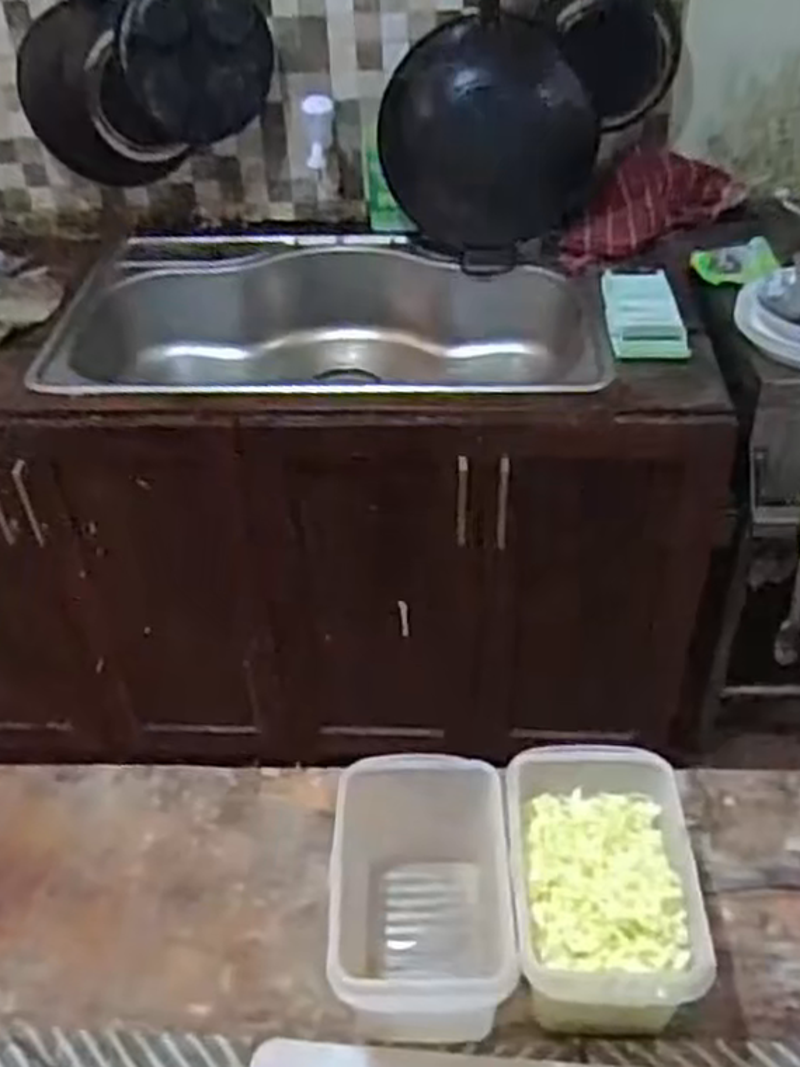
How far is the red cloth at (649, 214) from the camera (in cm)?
158.3
